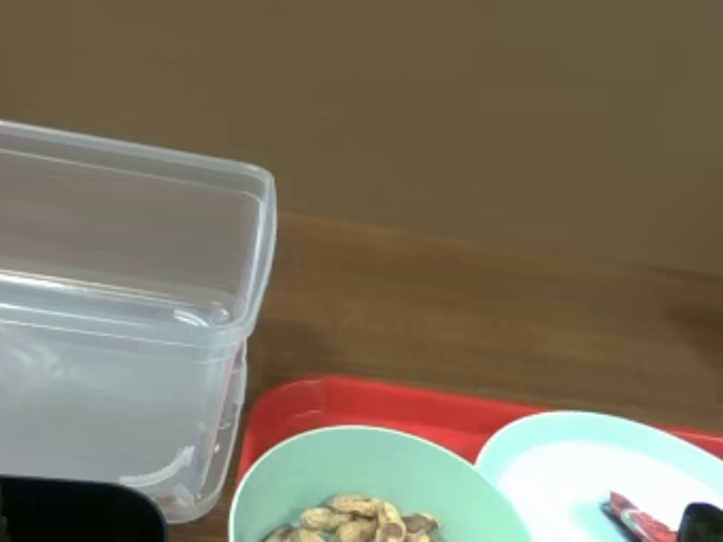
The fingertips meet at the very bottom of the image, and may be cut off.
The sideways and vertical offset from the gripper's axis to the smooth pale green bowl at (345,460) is 0.1 cm right and 12.8 cm down.
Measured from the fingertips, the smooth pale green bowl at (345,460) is 21.5 cm away.
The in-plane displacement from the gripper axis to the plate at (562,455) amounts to 12.1 cm right and 17.4 cm down.
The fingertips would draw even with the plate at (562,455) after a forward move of 23.2 cm.
